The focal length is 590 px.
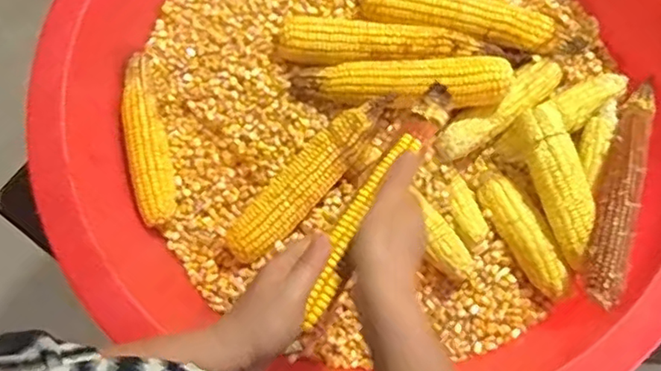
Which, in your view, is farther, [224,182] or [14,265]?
[14,265]

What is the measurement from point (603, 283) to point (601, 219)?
6.8 centimetres

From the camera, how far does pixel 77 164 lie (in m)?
0.579

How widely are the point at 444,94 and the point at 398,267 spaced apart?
175mm

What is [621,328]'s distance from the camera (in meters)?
0.532

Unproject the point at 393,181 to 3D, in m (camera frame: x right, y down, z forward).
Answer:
(0.048, -0.003, 0.446)

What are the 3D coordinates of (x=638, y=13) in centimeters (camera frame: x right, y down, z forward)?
(42.5, -23.7, 81.0)

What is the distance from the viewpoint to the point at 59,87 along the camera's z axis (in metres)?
0.586

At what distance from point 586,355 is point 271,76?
17.26 inches

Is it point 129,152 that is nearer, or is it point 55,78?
point 55,78

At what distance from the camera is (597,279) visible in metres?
0.557

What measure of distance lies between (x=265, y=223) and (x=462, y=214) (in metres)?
0.215

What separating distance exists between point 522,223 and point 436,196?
0.315 ft

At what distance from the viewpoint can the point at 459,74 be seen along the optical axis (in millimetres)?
620

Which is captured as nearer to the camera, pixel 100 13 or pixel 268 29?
pixel 100 13

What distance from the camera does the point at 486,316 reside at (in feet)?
2.099

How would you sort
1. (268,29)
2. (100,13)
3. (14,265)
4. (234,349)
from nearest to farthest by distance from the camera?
(234,349) → (100,13) → (268,29) → (14,265)

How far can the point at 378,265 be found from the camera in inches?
16.67

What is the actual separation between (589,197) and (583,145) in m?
0.071

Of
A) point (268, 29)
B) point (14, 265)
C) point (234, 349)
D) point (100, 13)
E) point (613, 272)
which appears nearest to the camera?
point (234, 349)

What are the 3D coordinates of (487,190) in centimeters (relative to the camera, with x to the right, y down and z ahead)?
(17.7, 0.5, 66.2)

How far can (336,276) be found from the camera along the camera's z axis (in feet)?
1.463

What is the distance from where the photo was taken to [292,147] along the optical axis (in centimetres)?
66.9
